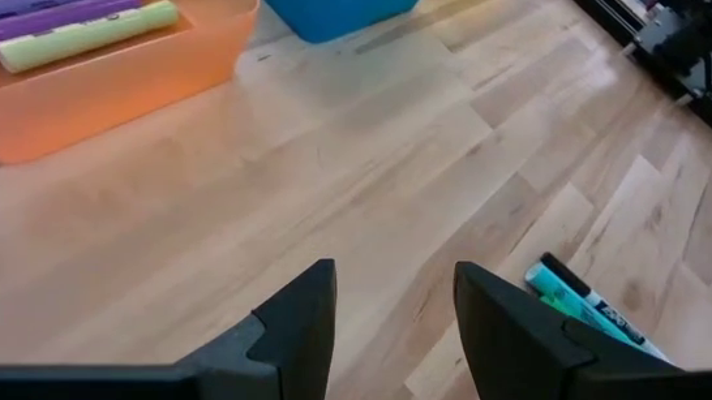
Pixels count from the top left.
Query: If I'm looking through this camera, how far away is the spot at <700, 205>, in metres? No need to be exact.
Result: 0.49
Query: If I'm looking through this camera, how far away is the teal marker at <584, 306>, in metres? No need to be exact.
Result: 0.32
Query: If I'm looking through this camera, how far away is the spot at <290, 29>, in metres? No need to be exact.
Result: 0.38
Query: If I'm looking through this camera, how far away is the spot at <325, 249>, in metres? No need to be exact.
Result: 0.29
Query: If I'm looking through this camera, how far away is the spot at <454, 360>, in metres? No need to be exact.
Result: 0.28
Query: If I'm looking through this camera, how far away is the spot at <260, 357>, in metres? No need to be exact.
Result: 0.06
